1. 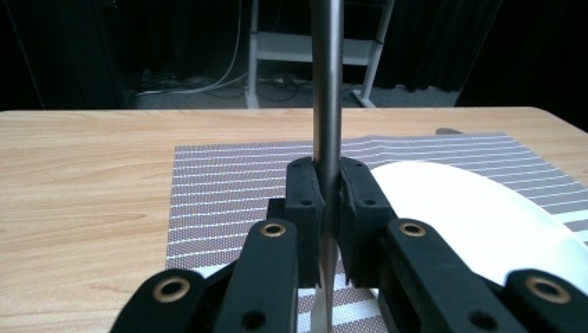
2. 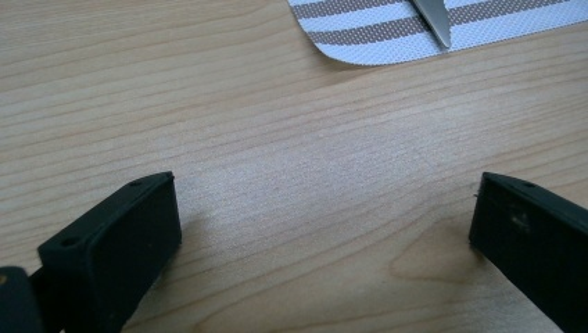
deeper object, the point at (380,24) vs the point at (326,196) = The point at (380,24)
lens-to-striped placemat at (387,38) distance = 135 millimetres
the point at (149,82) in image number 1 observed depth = 1786 millimetres
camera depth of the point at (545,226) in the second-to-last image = 263 millimetres
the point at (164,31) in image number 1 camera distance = 1708 millimetres
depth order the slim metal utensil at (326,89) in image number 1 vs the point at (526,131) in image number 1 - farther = The point at (526,131) in image number 1
